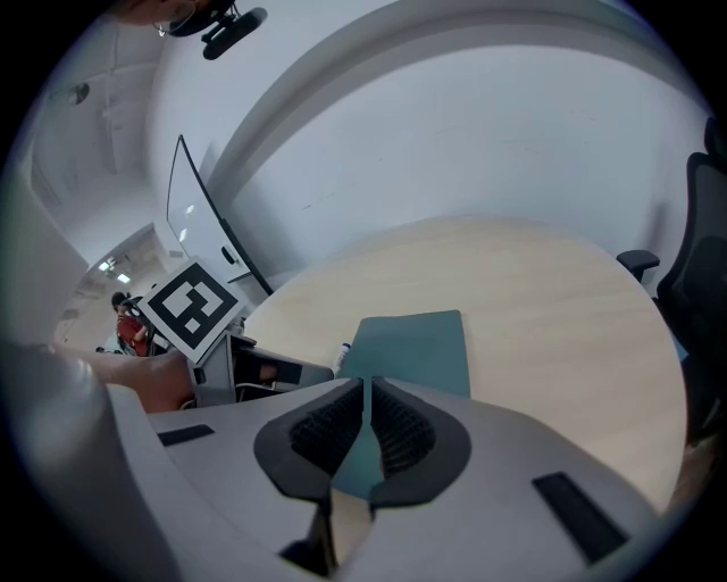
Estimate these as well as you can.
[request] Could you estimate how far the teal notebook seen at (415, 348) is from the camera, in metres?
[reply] About 0.210m.
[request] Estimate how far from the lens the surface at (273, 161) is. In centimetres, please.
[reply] About 77.4cm.
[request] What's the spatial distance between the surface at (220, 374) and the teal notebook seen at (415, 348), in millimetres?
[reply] Estimated: 205mm.
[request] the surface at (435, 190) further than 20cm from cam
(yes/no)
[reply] yes
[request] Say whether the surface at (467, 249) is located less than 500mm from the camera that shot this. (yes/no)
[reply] yes
